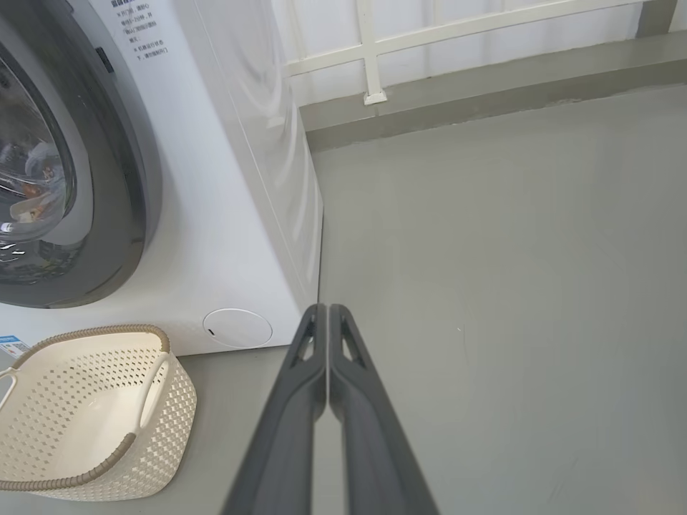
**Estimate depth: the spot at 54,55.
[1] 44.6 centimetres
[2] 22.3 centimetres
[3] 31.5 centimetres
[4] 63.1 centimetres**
[2]

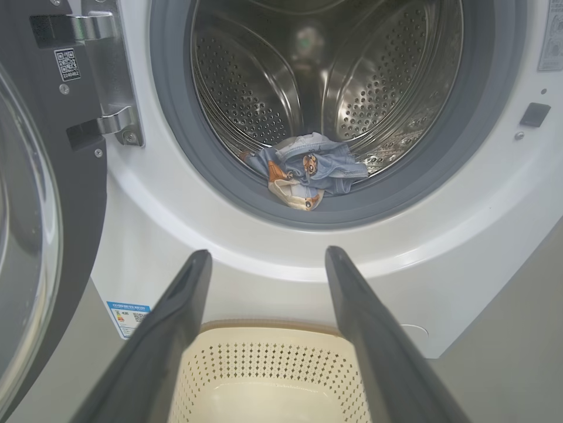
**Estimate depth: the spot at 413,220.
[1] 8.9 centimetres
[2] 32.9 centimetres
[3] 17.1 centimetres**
[2]

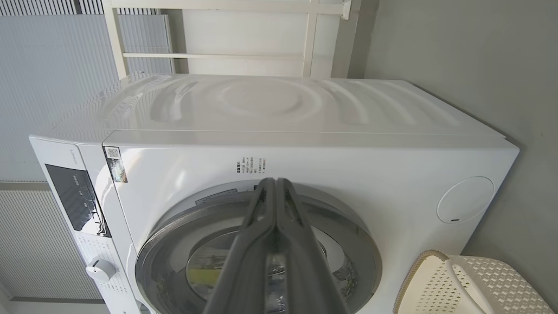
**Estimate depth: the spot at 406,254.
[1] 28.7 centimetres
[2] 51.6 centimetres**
[2]

